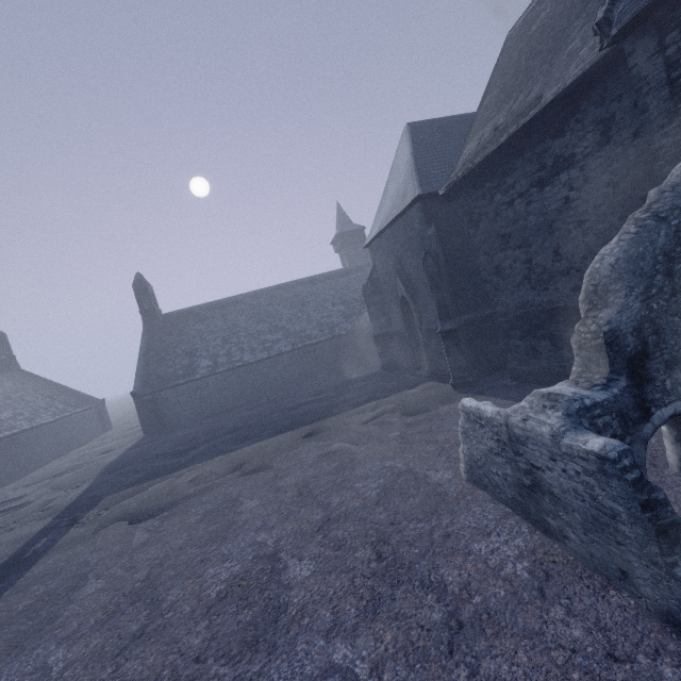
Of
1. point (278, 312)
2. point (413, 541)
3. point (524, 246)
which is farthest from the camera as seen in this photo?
point (278, 312)

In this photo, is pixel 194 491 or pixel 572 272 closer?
pixel 572 272

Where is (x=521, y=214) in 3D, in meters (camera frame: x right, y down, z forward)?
(5.10, -3.54, 9.57)

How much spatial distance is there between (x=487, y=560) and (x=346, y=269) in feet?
103

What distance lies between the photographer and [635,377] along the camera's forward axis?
14.0 ft

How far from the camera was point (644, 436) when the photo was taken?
168 inches

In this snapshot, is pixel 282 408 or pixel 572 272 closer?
pixel 572 272

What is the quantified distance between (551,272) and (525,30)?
26.2ft

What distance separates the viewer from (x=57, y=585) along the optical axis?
7.29 metres

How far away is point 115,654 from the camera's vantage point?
491cm

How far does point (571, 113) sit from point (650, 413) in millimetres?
6870

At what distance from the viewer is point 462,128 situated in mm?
16844

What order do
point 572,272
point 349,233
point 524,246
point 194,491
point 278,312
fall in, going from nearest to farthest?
point 572,272 < point 524,246 < point 194,491 < point 278,312 < point 349,233

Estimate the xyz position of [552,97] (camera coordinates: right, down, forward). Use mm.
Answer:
(4525, -5183, 7258)

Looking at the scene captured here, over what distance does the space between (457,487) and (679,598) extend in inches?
142

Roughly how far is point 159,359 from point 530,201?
26.7 meters

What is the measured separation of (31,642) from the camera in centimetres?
572

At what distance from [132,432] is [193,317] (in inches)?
420

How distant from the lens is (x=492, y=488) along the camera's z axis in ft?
19.3

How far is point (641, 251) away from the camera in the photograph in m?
4.41

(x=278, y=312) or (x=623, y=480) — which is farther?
(x=278, y=312)

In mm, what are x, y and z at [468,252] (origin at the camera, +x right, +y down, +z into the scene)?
(5263, -3603, 13977)

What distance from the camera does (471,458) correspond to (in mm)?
6242
